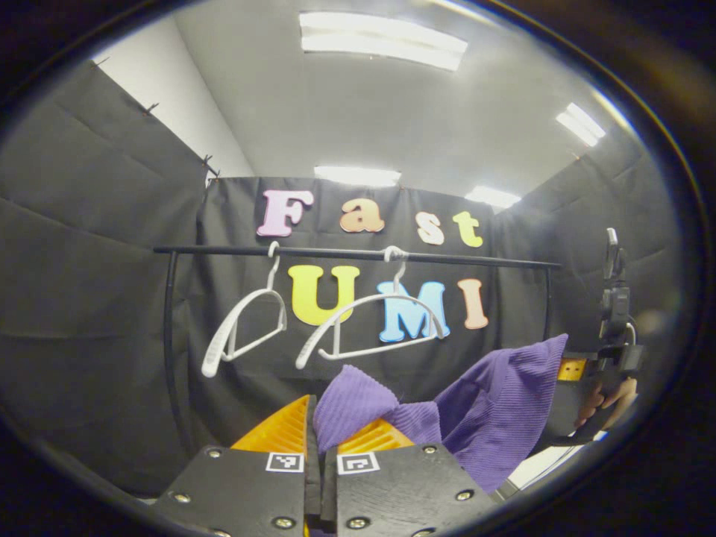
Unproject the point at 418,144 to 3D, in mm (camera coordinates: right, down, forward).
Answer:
(723, -1528, 2243)

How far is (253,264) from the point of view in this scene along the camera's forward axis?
105.3 cm

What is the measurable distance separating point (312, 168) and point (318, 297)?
8.207 ft

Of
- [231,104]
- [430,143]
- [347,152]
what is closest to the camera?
[231,104]

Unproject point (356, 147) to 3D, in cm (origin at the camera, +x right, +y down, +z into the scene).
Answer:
(4.6, -157.9, 242.9)

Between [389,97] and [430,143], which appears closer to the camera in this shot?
[389,97]

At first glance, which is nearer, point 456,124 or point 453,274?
point 453,274

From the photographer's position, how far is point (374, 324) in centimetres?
95.4

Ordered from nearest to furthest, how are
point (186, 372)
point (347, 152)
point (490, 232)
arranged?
1. point (186, 372)
2. point (490, 232)
3. point (347, 152)

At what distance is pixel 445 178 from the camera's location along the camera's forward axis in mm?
2790

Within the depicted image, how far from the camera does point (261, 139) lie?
85.97 inches

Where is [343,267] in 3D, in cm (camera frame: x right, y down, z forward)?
(-6.6, -0.6, 109.0)

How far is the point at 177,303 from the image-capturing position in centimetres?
81.8

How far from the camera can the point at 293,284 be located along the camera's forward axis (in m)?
1.021

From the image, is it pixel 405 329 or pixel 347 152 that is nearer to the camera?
pixel 405 329

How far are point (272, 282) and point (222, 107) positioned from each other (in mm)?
2444

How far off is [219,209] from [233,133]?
5.640ft

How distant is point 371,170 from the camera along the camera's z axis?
2.824m

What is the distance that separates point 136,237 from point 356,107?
2174 mm

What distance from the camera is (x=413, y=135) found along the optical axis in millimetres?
2112

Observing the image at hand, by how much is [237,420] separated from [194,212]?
1.190 meters

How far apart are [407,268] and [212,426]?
1.226m

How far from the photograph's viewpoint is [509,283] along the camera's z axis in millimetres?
1042
